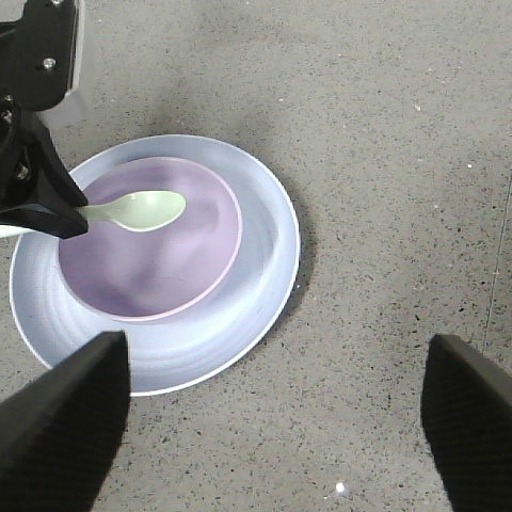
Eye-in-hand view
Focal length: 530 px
Q1. Would it be wrong to say the small round lavender plastic bowl near [138, 277] is in the right half of the picture?
A1. yes

Q2. With x growing to the right, is centre_x minus the small round lavender plastic bowl near [138, 277]'s x greater than zero?
A2. yes

